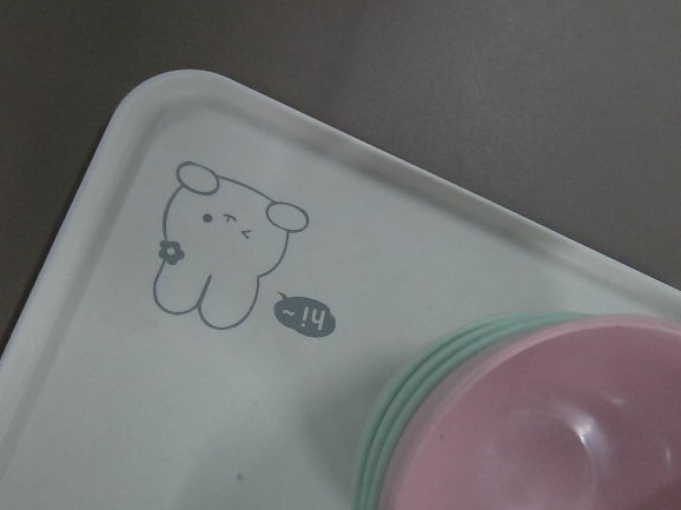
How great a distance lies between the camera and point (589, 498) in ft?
0.723

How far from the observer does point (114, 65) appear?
231mm

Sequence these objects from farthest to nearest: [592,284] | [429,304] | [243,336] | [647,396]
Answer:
[592,284] > [429,304] > [243,336] > [647,396]

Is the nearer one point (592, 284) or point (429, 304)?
point (429, 304)

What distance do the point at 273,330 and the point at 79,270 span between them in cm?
8.2

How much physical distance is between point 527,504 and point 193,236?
0.176 metres

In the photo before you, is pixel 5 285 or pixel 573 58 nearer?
pixel 5 285

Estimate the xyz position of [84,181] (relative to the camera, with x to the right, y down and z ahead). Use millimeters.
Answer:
(-102, -29, 218)

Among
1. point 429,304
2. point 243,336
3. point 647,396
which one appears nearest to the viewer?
point 647,396

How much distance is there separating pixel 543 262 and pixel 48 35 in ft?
0.796

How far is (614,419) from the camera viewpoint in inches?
8.41

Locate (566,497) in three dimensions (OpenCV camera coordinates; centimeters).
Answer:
(9.2, 9.9, 22.0)

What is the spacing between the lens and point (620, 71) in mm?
290

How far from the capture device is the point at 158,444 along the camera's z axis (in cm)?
22.3

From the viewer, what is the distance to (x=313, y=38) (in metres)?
0.252

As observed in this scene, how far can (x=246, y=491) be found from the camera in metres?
0.230

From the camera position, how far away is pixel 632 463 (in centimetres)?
21.4

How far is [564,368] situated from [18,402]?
208 millimetres

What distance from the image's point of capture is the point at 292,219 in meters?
0.243

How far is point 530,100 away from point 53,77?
21.9 centimetres

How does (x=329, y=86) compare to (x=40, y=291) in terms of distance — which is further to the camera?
(x=329, y=86)

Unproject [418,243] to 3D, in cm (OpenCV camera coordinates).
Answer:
(3.7, -0.5, 25.6)
